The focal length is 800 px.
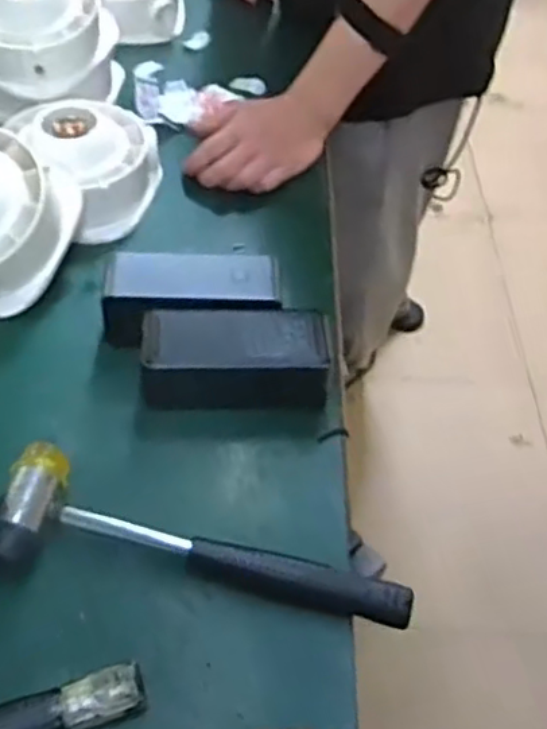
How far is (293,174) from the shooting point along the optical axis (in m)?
0.737

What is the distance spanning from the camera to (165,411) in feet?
1.827

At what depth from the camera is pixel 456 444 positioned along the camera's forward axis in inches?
61.29

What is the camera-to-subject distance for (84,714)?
0.418 meters

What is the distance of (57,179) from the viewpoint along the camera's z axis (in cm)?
60.8

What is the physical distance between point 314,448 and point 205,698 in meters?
0.180

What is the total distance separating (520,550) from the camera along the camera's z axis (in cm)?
139.4

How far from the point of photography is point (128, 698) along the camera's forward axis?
42.6 cm

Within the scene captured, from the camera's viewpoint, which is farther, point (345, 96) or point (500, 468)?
point (500, 468)

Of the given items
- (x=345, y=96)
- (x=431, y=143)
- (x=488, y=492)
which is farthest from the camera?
(x=488, y=492)

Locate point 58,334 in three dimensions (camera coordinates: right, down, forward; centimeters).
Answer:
(-16.5, -2.3, 60.6)

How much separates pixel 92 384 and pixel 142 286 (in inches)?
3.16

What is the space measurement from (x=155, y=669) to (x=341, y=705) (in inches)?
4.18

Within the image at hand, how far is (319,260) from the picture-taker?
26.53 inches

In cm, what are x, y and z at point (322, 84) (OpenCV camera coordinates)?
(4.5, -25.5, 72.5)

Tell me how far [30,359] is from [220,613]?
0.805 ft

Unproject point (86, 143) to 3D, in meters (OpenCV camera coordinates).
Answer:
(-0.158, -0.188, 0.668)

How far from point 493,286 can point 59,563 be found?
52.98 inches

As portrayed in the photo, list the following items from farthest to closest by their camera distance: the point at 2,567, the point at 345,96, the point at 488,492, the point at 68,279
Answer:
the point at 488,492 → the point at 345,96 → the point at 68,279 → the point at 2,567

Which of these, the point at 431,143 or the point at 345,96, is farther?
the point at 431,143

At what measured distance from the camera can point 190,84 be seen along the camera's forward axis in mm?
817

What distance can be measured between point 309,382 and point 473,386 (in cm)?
111.2
